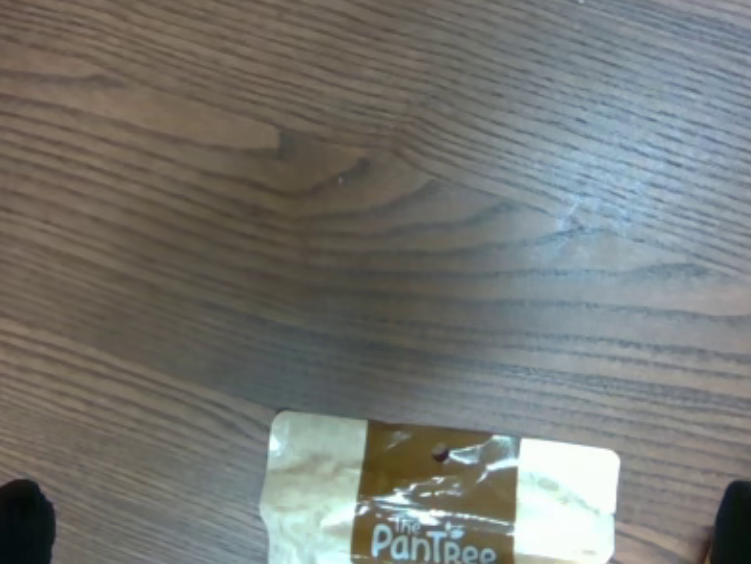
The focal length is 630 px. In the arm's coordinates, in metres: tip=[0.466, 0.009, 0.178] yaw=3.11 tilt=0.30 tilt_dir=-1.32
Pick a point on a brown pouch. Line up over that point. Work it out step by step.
Brown pouch: at (441, 524)
Going straight down, the gripper lands at: (407, 305)
Gap right in the picture ≈ 0.018 m
Gap up in the picture ≈ -0.092 m
Picture right, in the arm's axes = (cos(yaw), sin(yaw)) = (cos(3.11), sin(3.11)) = (-1.000, 0.032)
Picture up, in the arm's axes = (-sin(yaw), cos(yaw)) = (-0.032, -1.000)
Move = gap right · picture right + gap up · picture up = 0.018 · (-1.000, 0.032) + (-0.092) · (-0.032, -1.000) = (-0.015, 0.093) m
Goal = tip + move = (0.466, 0.009) + (-0.015, 0.093) = (0.451, 0.102) m
Length of the move = √((-0.015)² + 0.093²) = 0.094 m
Lined up to begin with (within 0.02 m)? 0.094 ≥ 0.02, so no
